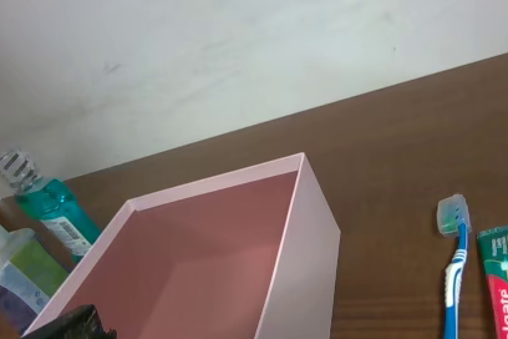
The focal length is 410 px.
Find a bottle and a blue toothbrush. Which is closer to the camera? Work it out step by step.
Bottle: at (44, 196), depth ≈ 41.7 cm
Blue toothbrush: at (453, 211), depth ≈ 32.8 cm
Comparison: 32.8 < 41.7
Closer to the camera: blue toothbrush
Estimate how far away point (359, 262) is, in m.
0.341
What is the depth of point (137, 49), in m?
0.655
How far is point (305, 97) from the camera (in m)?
0.648
